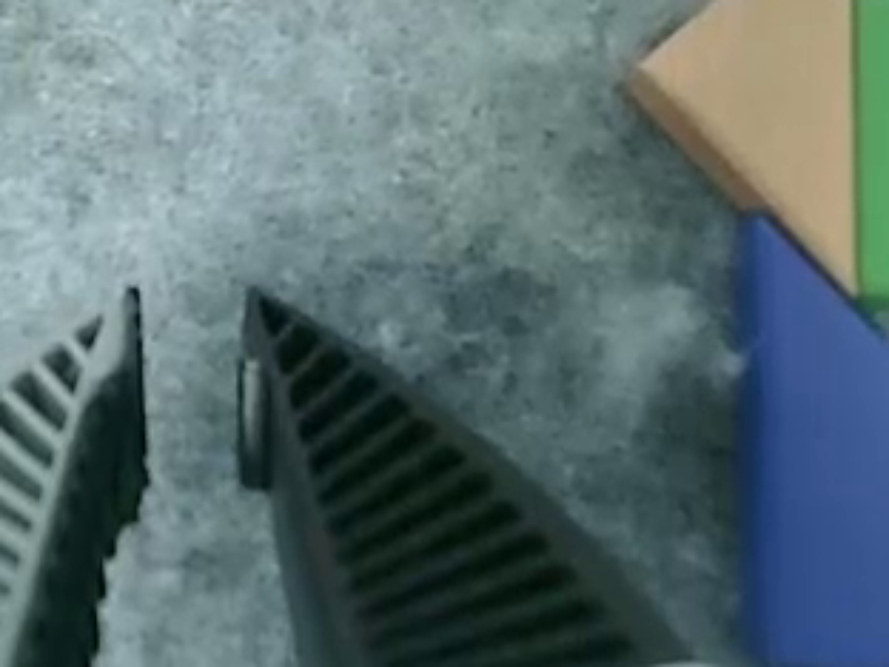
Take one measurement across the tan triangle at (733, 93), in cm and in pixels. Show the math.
True size ≈ 2.4 cm
Edge pixels: (631, 94), (853, 92)
Size in pixels = √((853 − 631)² + (94 − 92)²) = 222 px
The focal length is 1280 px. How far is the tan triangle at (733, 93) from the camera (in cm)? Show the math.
Distance from the camera = focal length × true size / size in pixels = 1280 × 2.4 / 222 = 13.8 cm
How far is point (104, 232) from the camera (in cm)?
15.4
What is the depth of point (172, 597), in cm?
14.5
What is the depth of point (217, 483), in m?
0.15
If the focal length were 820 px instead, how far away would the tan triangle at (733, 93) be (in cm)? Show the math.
Distance from the camera = focal length × true size / size in pixels = 820 × 2.4 / 222 = 8.9 cm
